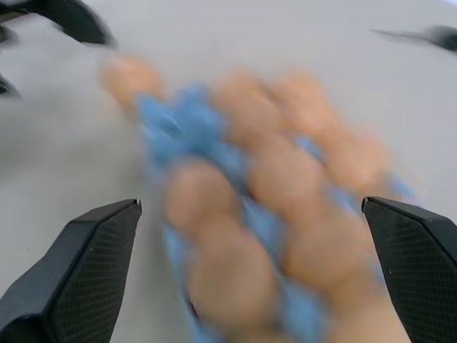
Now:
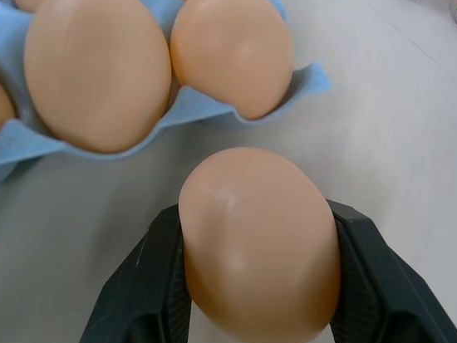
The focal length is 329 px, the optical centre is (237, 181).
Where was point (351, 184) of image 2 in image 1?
out of view
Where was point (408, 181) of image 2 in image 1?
out of view
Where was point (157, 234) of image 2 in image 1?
on the gripper
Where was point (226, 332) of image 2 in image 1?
out of view
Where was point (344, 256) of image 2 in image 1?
on the gripper
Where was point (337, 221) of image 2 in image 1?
on the gripper
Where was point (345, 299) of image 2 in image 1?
on the gripper
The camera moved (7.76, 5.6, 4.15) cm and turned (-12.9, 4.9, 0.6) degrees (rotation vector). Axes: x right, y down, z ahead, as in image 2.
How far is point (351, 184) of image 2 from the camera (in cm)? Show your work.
In image 1: out of view, so can't triangulate
Estimated depth ≈ 12.6 cm
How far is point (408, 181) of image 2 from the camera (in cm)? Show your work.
In image 1: out of view, so can't triangulate
Estimated depth ≈ 13.3 cm
